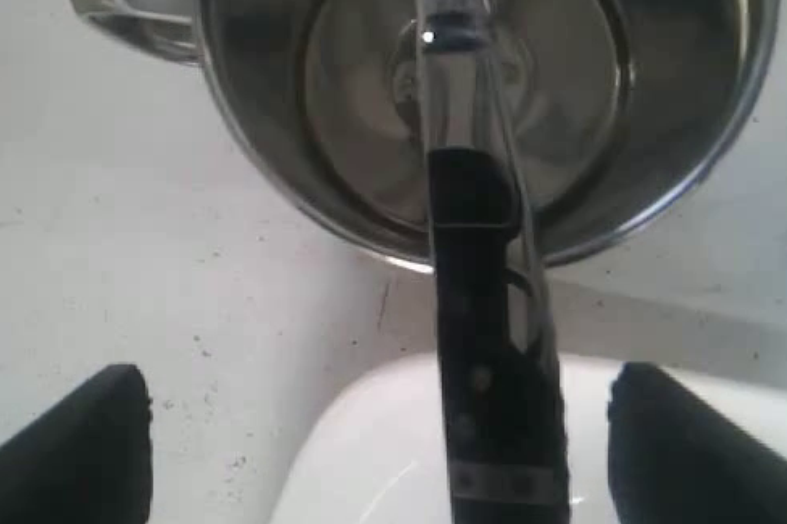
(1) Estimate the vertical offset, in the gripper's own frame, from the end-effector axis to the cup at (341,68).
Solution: Move 0.037 meters up.
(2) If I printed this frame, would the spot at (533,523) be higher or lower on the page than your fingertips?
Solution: In the frame, the spot at (533,523) appears lower than the fingertips.
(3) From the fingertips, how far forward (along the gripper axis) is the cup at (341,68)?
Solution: 0.088 meters or so.
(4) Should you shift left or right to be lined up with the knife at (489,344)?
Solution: Pretty sure it's right.
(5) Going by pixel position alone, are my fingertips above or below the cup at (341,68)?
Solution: In the picture, the fingertips are below the cup at (341,68).
